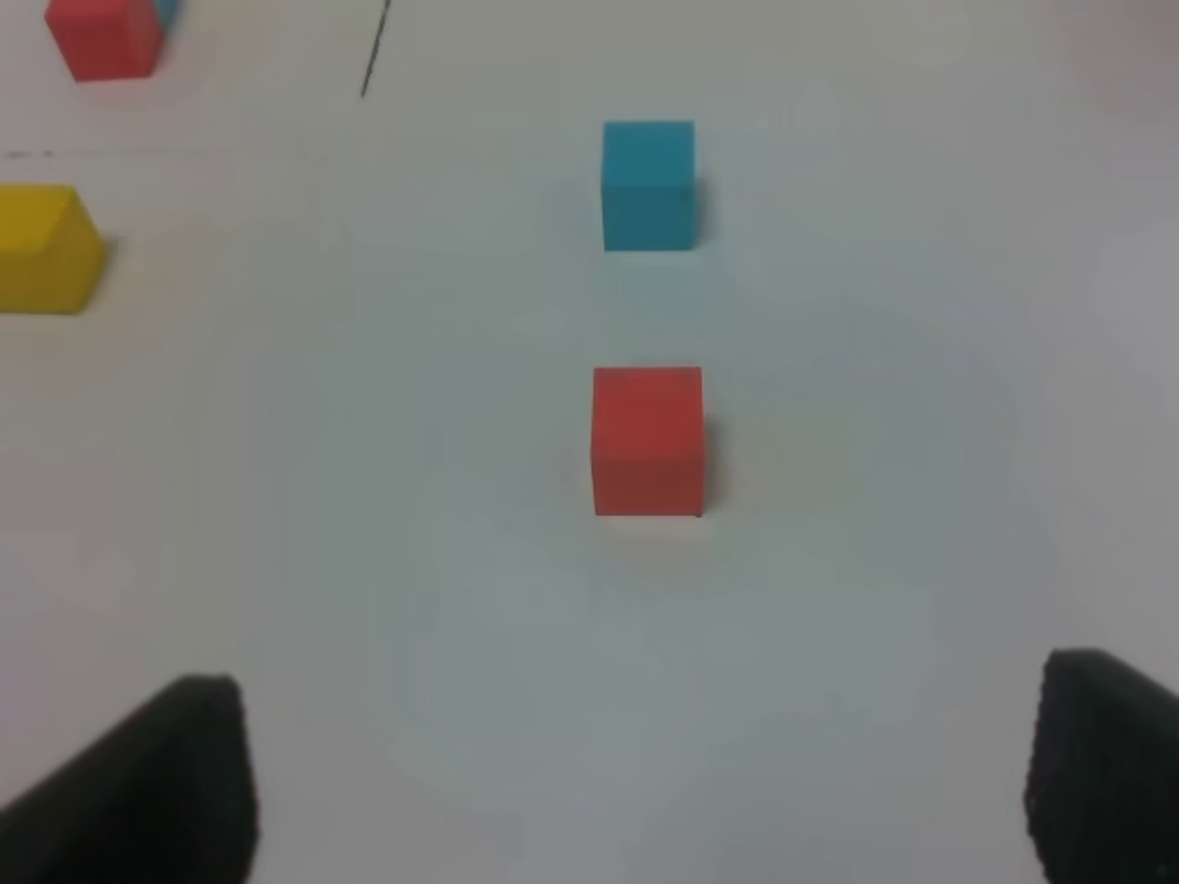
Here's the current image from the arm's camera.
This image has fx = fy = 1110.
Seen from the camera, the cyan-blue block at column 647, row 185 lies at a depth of 17.2 inches.
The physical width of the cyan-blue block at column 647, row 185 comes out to 1.5 inches.
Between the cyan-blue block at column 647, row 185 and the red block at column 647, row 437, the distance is 4.9 inches.
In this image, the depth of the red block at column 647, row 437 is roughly 14.2 inches.
